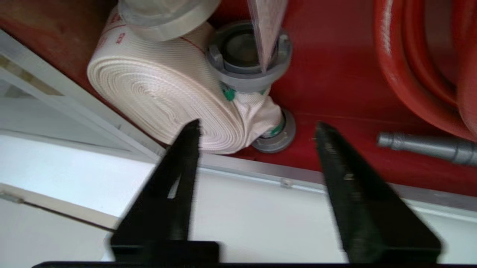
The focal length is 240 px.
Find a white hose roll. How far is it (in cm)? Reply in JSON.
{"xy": [151, 76], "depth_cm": 30.3}
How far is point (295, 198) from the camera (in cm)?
44.2
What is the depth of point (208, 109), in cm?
35.4
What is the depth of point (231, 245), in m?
0.430
